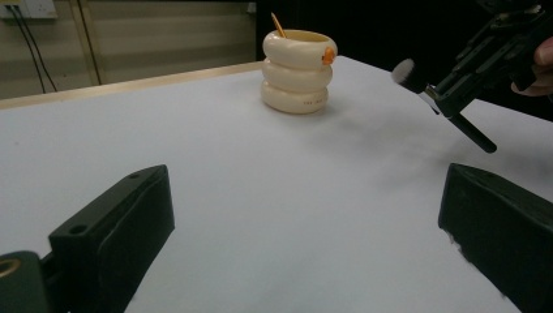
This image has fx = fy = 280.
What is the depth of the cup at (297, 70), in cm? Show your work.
True size ~ 9.3 cm
Edges: (263, 70), (332, 72)
Size in the image = sqrt((332 - 263)**2 + (72 - 70)**2) = 69 px
Distance from the camera = focal length * true size / size in the image = 280 * 9.3 / 69 = 37.7 cm
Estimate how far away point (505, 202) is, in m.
0.069
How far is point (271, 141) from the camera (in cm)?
33.4
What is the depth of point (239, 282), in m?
0.182
